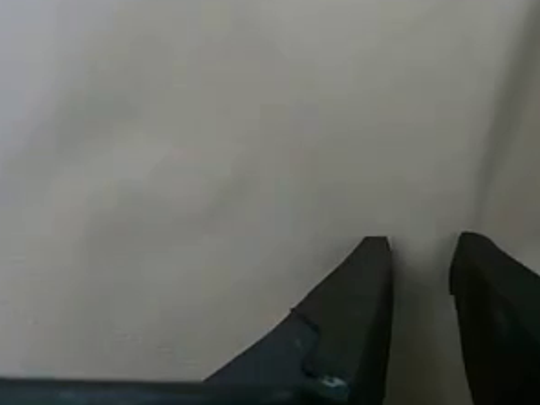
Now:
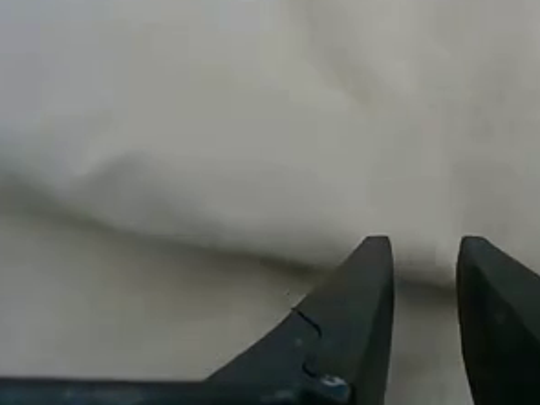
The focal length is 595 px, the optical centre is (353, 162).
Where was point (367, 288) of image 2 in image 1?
on the gripper
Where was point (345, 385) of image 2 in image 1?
on the gripper
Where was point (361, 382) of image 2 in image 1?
on the gripper
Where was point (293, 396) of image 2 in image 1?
on the gripper
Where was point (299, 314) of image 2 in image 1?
on the gripper
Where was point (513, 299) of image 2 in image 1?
on the gripper
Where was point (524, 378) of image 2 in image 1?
on the gripper
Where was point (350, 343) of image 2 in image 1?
on the gripper
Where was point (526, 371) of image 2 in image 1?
on the gripper
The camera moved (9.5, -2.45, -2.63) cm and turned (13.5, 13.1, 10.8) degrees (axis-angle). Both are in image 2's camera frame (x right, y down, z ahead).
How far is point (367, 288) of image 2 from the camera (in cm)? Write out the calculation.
Match in image 1: it moves with the camera, so can't triangulate
Depth ≈ 8.2 cm
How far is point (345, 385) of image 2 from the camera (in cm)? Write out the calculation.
Match in image 1: it moves with the camera, so can't triangulate
Depth ≈ 5.7 cm
